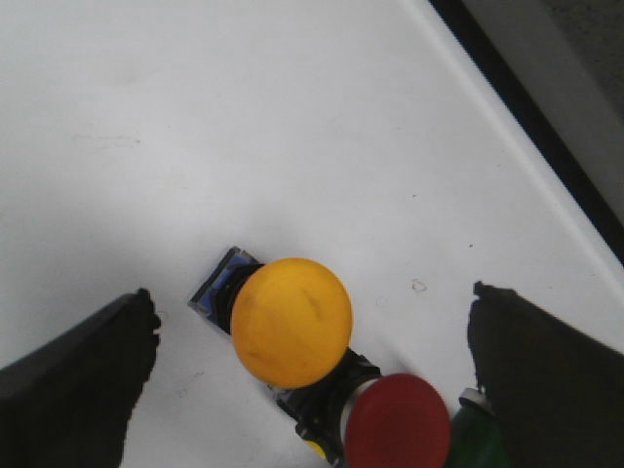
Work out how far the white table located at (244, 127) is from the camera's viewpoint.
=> 22.1 cm.
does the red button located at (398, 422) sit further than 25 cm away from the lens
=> No.
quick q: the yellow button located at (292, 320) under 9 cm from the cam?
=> No.
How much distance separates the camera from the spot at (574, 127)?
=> 27.3 cm.
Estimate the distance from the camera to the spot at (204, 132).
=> 21.4 cm.
